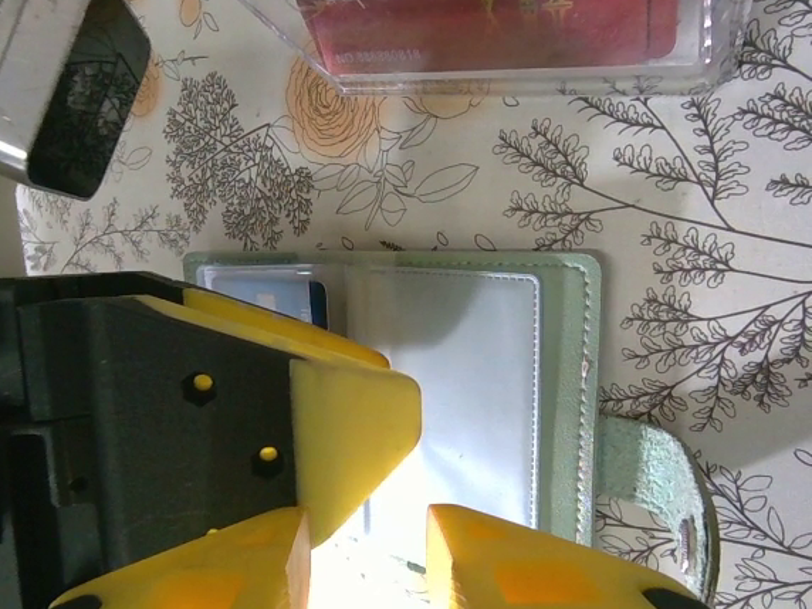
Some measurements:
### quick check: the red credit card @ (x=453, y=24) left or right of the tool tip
Hmm, right.

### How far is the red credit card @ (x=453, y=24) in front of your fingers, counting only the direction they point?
The red credit card @ (x=453, y=24) is 76 millimetres ahead.

